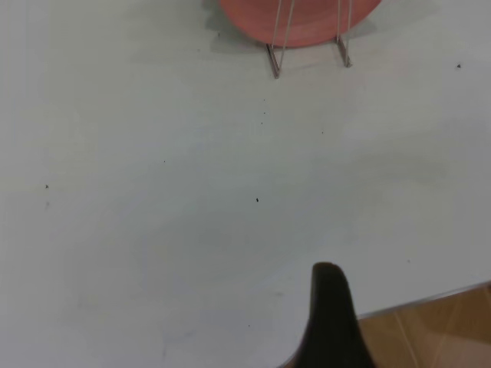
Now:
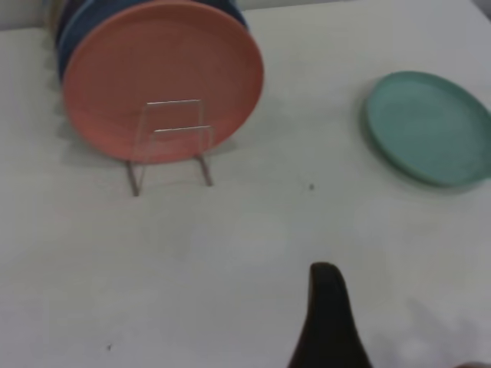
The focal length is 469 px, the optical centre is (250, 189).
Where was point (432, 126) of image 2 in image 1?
out of view
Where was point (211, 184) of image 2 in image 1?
[349, 64]
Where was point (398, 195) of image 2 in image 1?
out of view
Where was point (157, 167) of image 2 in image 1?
[296, 51]
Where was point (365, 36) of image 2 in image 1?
out of view
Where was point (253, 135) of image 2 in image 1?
[394, 17]
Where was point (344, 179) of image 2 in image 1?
out of view
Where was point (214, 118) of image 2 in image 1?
out of view
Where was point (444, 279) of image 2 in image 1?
out of view
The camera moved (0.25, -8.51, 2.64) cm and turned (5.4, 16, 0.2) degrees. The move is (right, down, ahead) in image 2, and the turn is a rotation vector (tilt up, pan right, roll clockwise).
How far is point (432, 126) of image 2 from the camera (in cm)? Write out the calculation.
Same point in image 1: out of view, so can't triangulate
Depth ≈ 65.5 cm
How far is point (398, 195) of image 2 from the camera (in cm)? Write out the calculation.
Same point in image 1: out of view, so can't triangulate
Depth ≈ 58.9 cm
